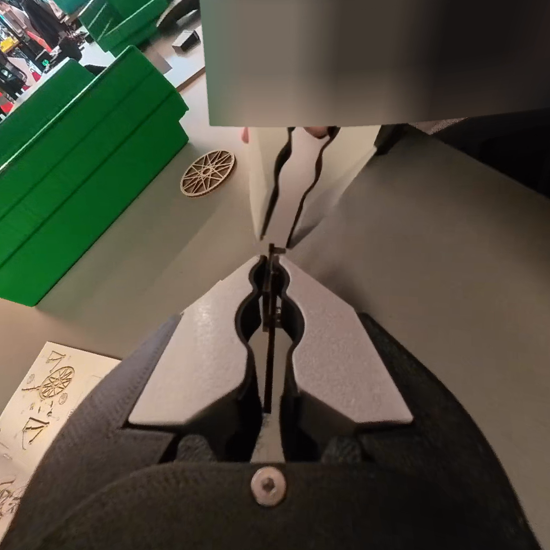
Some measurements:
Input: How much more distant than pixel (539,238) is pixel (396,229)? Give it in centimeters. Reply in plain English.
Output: Pixel (396,229) sits 3.6cm further back.
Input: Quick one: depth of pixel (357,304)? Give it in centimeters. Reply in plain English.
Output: Roughly 16.8cm from the viewpoint.
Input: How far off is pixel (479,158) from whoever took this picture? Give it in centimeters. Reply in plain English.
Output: It's 30.1cm away.
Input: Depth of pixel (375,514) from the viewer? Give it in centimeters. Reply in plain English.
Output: It's roughly 4.5cm from the lens.
